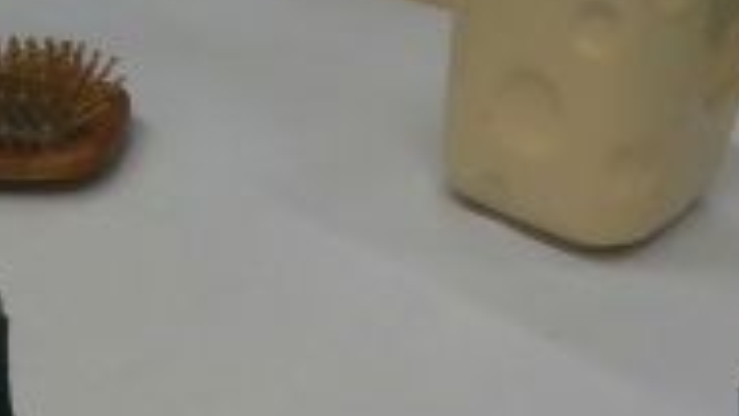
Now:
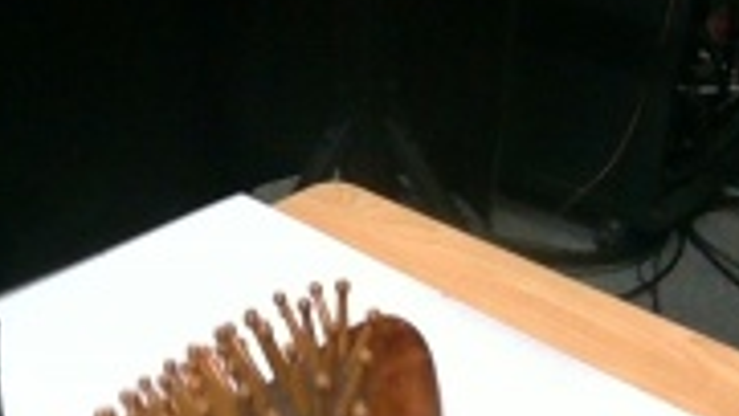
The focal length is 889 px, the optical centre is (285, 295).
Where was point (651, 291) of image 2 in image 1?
hidden
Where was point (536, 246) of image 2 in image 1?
hidden
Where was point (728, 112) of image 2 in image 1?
hidden
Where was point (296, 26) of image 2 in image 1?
out of view
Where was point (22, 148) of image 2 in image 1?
out of view
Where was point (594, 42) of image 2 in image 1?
out of view
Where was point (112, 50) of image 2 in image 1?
out of view
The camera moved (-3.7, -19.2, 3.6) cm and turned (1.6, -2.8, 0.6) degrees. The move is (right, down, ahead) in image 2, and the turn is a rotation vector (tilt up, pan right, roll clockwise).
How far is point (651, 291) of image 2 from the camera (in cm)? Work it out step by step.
Same point in image 1: hidden, so can't triangulate
Depth ~ 161.4 cm
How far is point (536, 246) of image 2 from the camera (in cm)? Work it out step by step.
Same point in image 1: hidden, so can't triangulate
Depth ~ 168.6 cm
